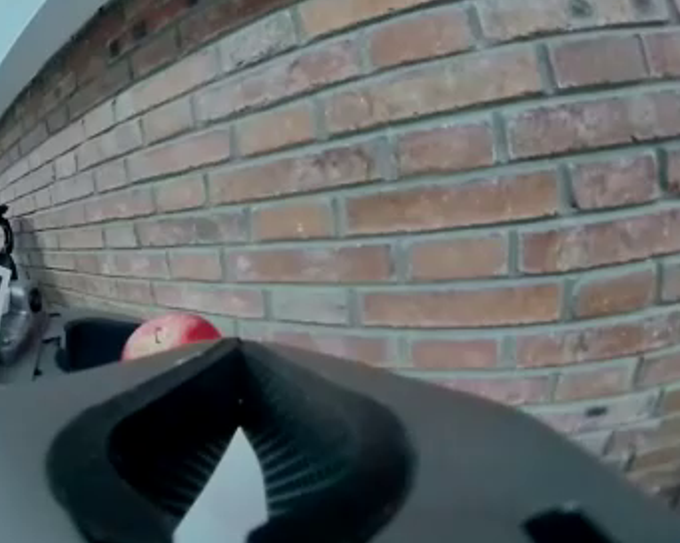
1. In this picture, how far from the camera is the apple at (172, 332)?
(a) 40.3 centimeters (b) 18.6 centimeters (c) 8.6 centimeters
b
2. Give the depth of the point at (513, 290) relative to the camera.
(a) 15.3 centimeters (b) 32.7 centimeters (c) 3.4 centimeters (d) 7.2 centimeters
b
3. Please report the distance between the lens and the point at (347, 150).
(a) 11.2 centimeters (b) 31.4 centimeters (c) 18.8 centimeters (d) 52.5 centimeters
b
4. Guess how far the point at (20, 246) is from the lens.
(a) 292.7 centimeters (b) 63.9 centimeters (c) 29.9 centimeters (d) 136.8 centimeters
b
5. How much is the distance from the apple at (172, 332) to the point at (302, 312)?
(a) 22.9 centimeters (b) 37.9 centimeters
a
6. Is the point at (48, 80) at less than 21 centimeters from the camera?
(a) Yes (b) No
b
